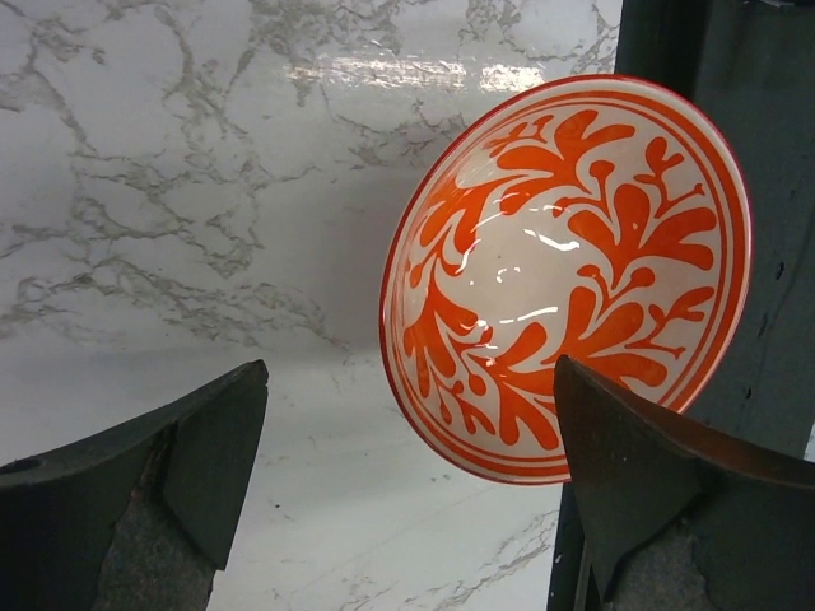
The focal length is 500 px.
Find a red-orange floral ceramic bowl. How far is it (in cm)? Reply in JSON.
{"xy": [578, 228], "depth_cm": 17.5}
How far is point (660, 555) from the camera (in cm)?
8.4
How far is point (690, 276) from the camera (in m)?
0.159
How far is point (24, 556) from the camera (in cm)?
5.9
